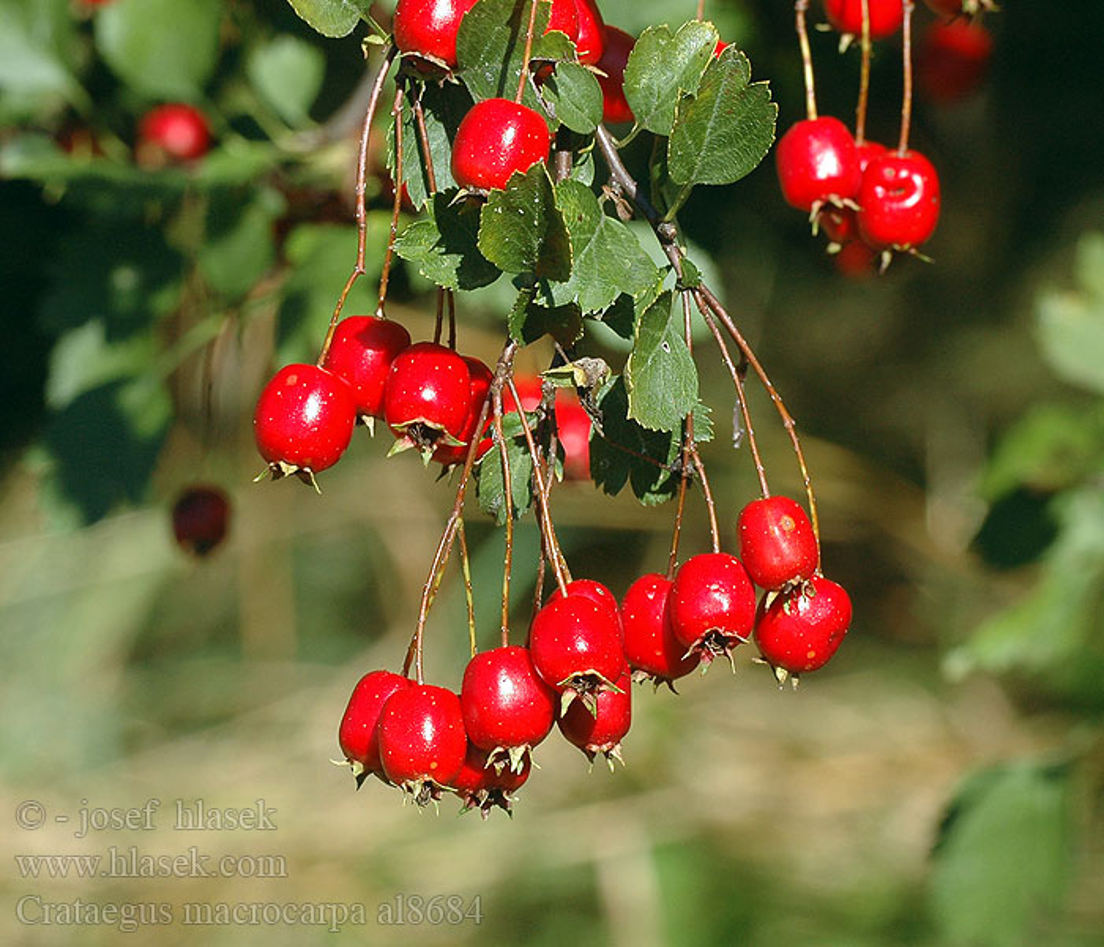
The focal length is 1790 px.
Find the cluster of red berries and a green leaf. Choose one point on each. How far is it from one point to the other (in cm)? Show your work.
Cluster of red berries: at (598, 662), depth ≈ 20.9 cm
Green leaf: at (721, 125), depth ≈ 21.1 cm
Gap across the image ≈ 6.5 cm
Depth gap = 21.1 - 20.9 = 0.2 cm
Distance = √(gap across the image² + depth gap²) = √(6.5² + 0.2²) = 6.5 cm
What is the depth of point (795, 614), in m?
0.223
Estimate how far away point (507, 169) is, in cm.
20.1
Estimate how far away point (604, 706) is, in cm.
21.6
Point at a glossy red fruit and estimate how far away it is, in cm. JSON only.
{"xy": [507, 704], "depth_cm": 21.1}
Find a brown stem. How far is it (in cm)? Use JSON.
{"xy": [360, 201], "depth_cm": 22.1}
